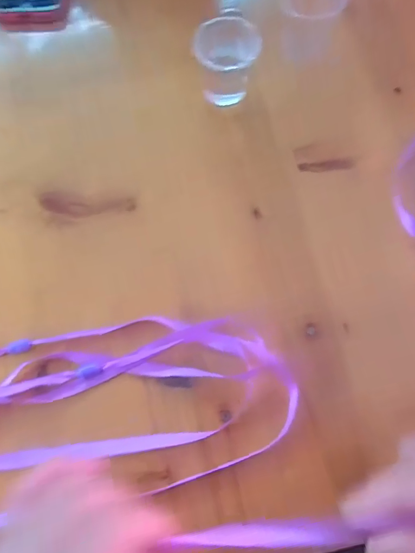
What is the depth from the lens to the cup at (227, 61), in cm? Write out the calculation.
Edge pixels: (226, 15), (226, 107)
Real size across the view ≈ 7.5 cm
Size in pixels = 107 − 15 = 92 px
Focal length ≈ 390 px
Depth = focal length × real size ÷ size in pixels = 390 × 7.5 ÷ 92 = 31.8 cm
